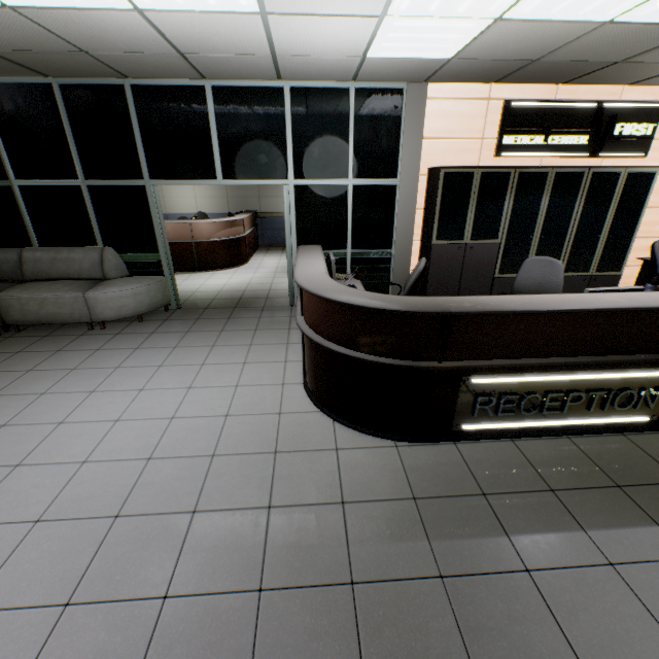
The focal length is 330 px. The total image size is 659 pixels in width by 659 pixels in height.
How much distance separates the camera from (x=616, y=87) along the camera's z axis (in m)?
4.84

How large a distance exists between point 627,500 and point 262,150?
556 centimetres

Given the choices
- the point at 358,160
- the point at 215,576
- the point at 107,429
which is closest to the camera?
the point at 215,576

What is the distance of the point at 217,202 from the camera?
10.6 m

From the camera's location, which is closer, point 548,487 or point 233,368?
point 548,487

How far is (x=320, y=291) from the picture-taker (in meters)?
2.67

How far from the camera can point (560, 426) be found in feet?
9.27

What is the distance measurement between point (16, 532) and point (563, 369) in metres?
3.96

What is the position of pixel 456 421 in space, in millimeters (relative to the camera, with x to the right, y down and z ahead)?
(1049, 760, 2717)

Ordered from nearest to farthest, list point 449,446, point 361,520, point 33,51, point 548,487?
point 361,520, point 548,487, point 449,446, point 33,51

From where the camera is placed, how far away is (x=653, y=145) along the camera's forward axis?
5.20 m

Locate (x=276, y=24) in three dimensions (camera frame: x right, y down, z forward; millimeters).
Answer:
(-467, -2689, 2902)

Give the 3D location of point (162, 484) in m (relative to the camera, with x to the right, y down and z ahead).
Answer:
(-1.22, 1.13, 2.41)

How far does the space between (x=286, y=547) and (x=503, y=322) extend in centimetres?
208

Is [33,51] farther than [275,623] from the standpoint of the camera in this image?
Yes

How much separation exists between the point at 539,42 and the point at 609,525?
4318 mm

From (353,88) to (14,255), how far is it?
5.68m

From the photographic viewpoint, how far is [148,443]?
2795mm

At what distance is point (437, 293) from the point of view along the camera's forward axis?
17.7 feet

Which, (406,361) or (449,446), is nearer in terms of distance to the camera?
(406,361)

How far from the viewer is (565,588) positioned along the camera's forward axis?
5.86 ft

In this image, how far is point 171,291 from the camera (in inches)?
222

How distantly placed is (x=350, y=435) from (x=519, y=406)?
1.40 meters
